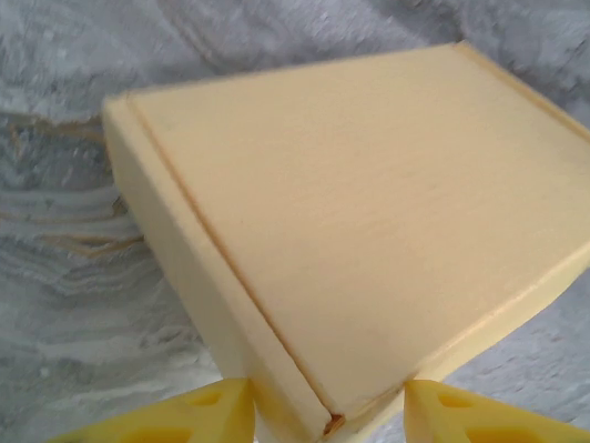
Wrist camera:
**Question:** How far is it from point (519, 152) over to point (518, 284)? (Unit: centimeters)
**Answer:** Around 5.7 centimeters

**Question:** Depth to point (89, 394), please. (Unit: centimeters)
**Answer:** Around 13.1 centimeters

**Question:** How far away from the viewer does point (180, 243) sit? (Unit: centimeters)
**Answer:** Around 10.4 centimeters

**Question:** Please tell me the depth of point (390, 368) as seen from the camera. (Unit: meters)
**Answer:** Around 0.084 meters

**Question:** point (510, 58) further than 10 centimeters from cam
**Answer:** Yes

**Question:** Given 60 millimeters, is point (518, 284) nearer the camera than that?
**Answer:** No

